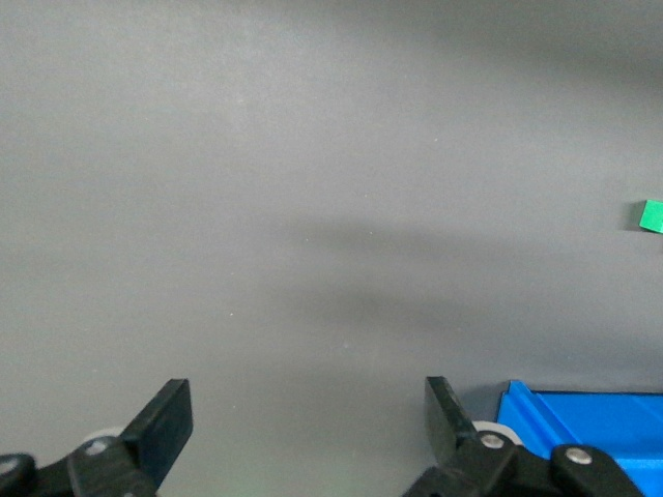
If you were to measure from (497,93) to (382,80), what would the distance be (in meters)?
0.14

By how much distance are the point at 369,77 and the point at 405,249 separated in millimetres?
210

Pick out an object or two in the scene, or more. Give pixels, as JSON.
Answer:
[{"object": "green cube", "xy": [651, 214]}]

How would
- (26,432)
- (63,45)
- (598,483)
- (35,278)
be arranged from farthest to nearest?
(26,432)
(35,278)
(63,45)
(598,483)

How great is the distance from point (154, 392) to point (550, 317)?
22.13 inches

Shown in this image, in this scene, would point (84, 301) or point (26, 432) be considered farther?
point (26, 432)

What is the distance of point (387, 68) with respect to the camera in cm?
45.2

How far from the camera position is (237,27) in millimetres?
434

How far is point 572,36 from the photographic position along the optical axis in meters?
0.45

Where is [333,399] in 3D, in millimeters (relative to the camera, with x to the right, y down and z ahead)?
(-2, 210, 576)

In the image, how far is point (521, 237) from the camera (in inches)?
20.31

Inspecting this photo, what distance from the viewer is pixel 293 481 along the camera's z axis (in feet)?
2.02

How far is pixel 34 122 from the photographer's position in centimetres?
45.4

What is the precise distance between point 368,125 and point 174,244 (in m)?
0.28

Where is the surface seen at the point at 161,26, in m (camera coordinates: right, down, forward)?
(-0.188, -0.245, 0.430)

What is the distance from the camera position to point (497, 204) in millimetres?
502

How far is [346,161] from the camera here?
18.90 inches

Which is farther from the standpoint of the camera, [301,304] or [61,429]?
[61,429]
